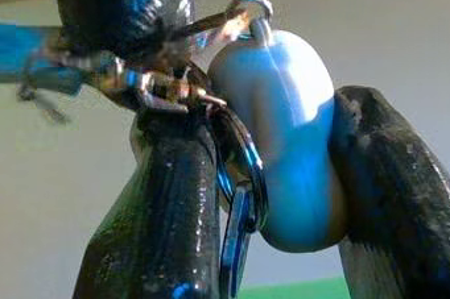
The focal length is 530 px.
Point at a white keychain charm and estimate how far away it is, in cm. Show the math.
Pixel: (272, 78)
Edges: (251, 23), (327, 245)
Apparent span = √((327 - 251)² + (245 - 23)²) = 235 px
Physical span ≈ 3.8 cm
Distance = focal length × physical span / apparent span = 530 × 3.8 / 235 = 8.6 cm
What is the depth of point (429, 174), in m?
0.070
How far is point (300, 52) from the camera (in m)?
0.092
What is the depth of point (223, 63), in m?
0.092
